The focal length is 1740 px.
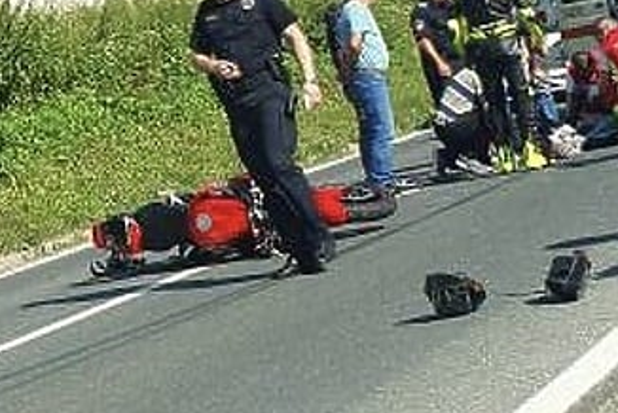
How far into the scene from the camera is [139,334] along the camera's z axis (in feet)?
32.2

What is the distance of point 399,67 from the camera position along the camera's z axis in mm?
31228

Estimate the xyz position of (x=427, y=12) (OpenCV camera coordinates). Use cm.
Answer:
(110, -181, 1618)

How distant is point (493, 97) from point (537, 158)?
2.22 ft

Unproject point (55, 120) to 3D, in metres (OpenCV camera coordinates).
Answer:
(-3.31, -1.13, 22.57)

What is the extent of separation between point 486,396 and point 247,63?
4148 mm

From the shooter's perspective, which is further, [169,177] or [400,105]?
[400,105]

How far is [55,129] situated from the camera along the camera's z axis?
876 inches

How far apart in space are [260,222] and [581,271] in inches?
155

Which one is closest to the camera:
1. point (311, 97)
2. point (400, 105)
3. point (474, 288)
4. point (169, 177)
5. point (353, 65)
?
point (474, 288)

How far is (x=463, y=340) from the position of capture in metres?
7.95

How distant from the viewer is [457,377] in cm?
716

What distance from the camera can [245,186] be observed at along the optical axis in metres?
12.0

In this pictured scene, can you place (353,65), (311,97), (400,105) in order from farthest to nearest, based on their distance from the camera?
(400,105), (353,65), (311,97)

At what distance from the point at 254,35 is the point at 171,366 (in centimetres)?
266

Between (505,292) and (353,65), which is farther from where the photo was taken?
(353,65)

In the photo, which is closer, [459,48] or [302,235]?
[302,235]

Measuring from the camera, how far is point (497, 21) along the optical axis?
47.4 feet

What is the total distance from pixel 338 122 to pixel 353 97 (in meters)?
9.57

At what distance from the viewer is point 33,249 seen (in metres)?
15.9

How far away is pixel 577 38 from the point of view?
19275mm

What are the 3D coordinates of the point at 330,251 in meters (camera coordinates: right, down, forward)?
(0.14, 0.28, 10.96)

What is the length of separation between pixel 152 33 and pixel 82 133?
5637 millimetres
